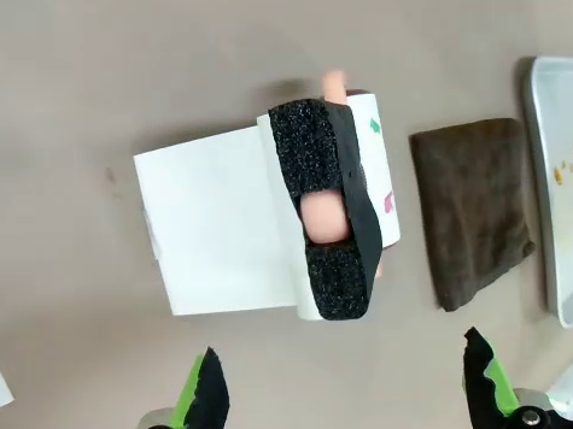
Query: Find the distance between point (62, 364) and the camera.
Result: 0.234 m.
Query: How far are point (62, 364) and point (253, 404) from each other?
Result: 0.139 m.
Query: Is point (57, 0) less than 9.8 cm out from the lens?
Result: No.
